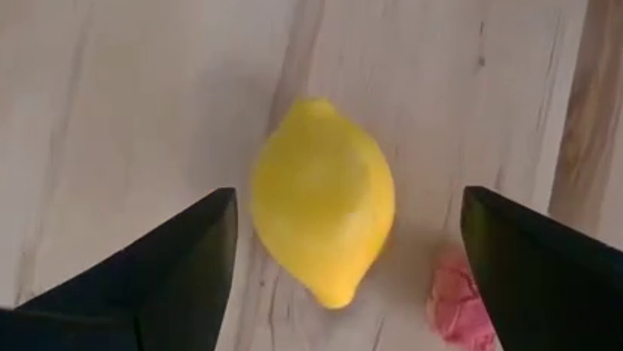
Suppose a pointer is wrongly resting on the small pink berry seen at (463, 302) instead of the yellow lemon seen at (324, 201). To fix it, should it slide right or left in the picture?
left
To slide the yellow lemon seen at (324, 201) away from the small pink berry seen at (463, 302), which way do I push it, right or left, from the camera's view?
left
